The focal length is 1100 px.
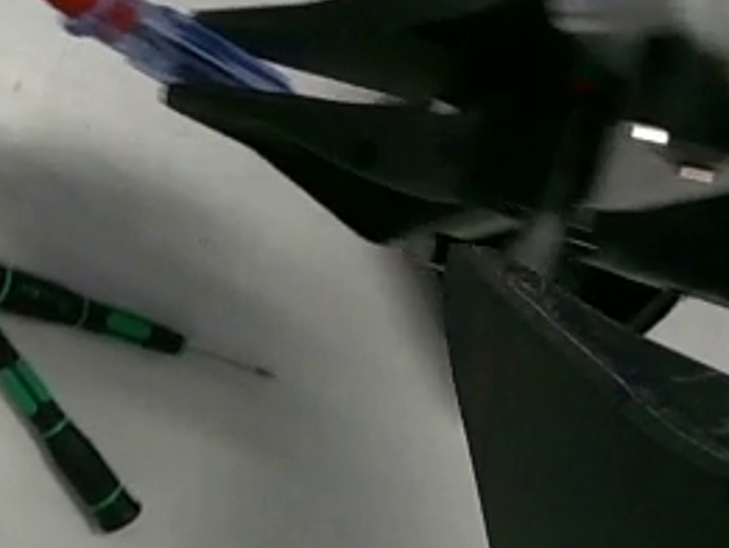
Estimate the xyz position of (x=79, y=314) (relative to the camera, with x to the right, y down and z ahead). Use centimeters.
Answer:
(-11.2, 1.6, 42.3)

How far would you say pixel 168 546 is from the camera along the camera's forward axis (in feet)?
1.506

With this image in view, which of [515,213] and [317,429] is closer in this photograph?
[515,213]

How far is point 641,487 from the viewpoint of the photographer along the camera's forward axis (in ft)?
0.310

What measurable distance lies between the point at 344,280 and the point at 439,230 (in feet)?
0.728

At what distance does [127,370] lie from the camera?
1.469 feet

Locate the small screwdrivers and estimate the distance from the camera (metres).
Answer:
[54, 431], 0.417 metres

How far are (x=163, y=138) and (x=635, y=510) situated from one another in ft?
1.265

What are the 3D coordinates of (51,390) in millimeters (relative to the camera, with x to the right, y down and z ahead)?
(-124, 46, 429)

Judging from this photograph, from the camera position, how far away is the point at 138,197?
1.483 feet

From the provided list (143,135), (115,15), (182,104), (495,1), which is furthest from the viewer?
(143,135)

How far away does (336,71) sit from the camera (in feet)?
0.961

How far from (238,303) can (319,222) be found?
0.185ft

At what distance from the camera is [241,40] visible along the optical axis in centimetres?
30.8

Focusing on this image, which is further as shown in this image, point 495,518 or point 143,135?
point 143,135

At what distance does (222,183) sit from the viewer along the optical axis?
0.476 m

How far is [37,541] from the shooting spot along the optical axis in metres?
0.425

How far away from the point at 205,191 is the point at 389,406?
137mm
